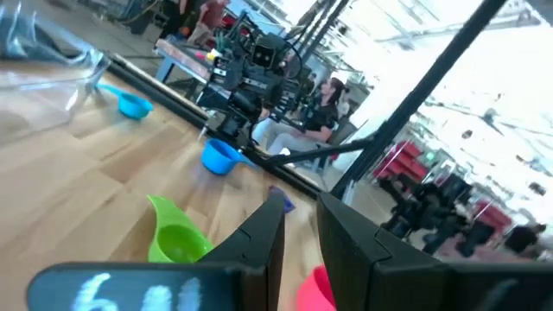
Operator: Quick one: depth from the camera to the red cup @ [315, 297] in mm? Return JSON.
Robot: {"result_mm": 335}
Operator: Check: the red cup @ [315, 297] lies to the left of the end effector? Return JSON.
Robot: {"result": false}
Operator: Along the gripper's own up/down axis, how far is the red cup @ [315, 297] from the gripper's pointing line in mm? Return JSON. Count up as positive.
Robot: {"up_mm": -217}
